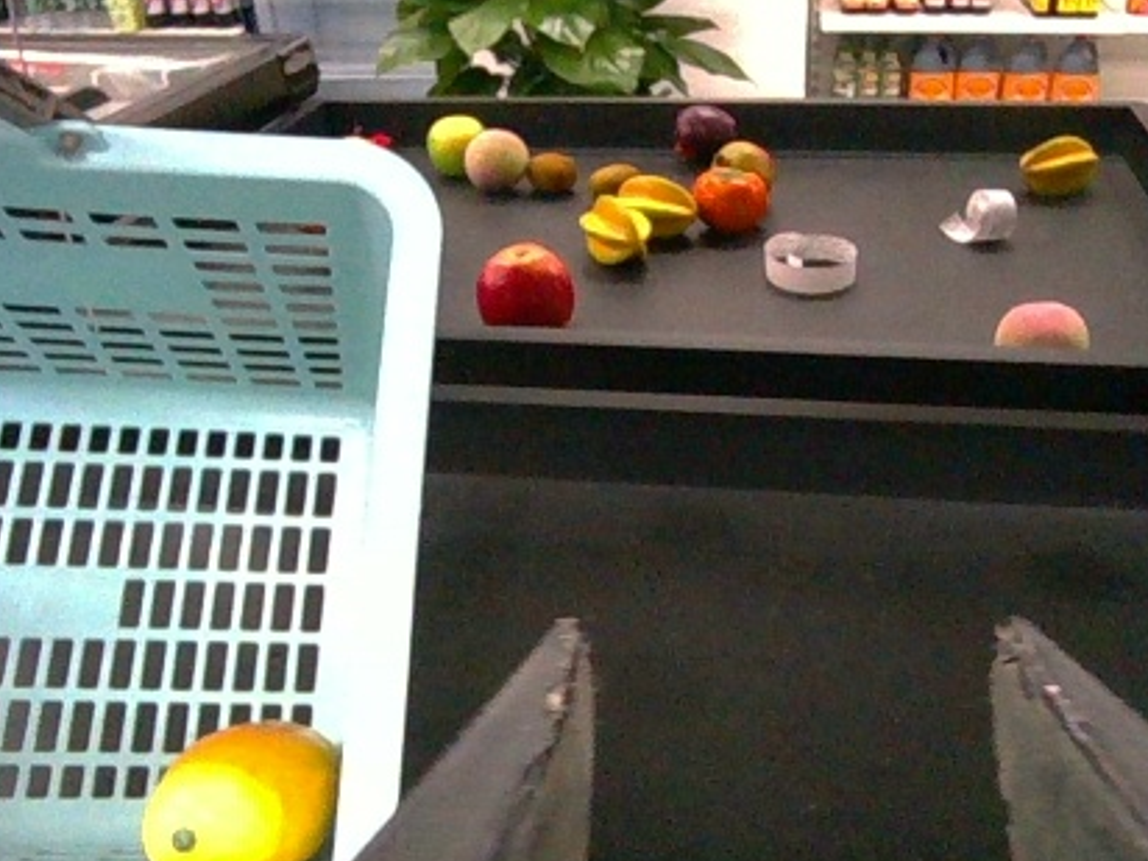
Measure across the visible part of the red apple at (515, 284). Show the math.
True size ≈ 8.9 cm
Edges: (477, 284), (572, 284)
Size in pixels = 572 - 477 = 95 px
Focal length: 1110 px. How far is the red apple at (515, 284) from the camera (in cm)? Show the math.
Distance = focal length * true size / size in pixels = 1110 * 8.9 / 95 = 104.0 cm
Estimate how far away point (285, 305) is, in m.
0.475
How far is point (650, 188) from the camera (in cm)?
127.3
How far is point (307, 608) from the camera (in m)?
0.532
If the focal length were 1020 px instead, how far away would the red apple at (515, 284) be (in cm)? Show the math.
Distance = focal length * true size / size in pixels = 1020 * 8.9 / 95 = 95.6 cm
